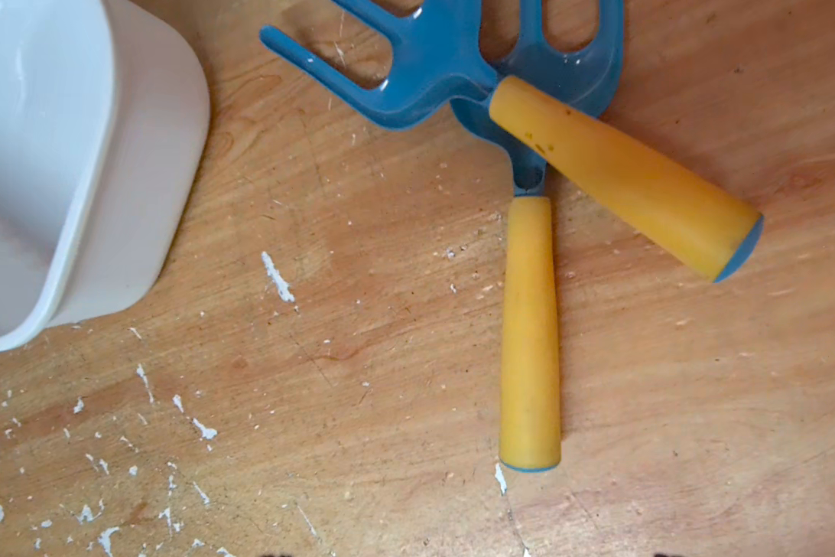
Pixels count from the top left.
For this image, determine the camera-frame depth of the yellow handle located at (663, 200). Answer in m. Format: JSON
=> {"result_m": 0.167}
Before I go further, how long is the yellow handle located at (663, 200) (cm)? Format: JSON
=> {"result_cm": 10.3}
